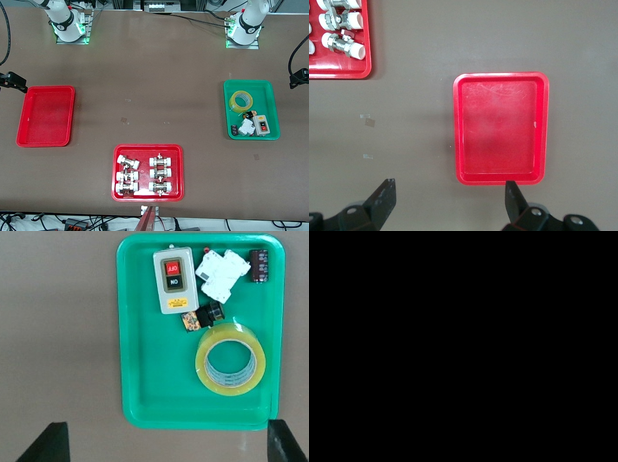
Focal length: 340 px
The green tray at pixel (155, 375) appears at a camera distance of 0.592 meters.
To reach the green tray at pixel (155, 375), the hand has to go left.
